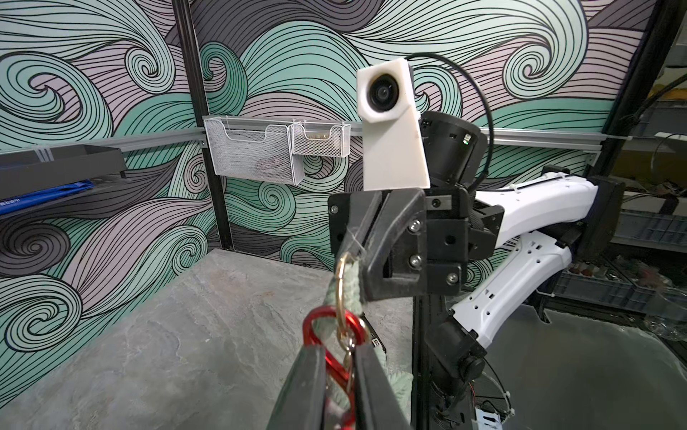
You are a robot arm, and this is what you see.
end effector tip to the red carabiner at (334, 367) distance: 1 cm.
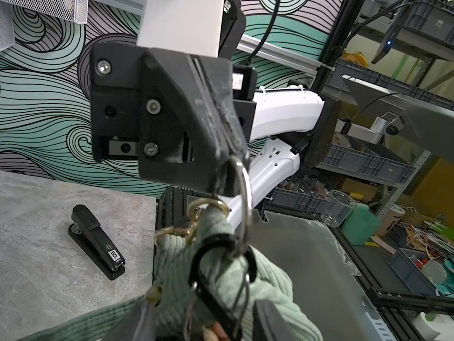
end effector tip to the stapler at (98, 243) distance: 43 cm.
